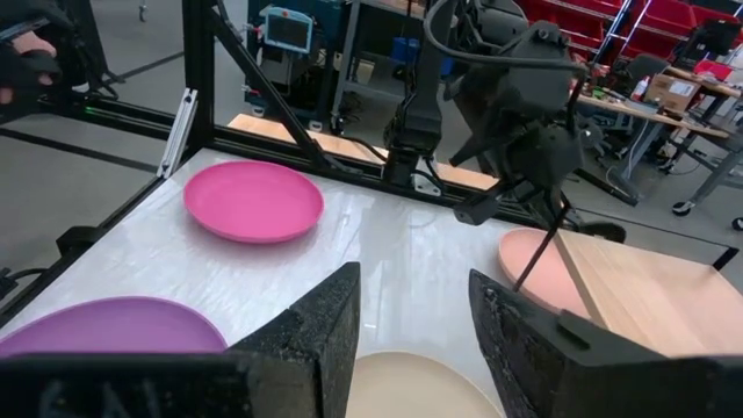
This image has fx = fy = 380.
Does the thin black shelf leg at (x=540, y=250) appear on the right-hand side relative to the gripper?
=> yep
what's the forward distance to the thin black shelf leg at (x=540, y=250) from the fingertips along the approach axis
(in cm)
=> 30.7
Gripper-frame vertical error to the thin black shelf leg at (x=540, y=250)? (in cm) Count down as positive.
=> 14.6
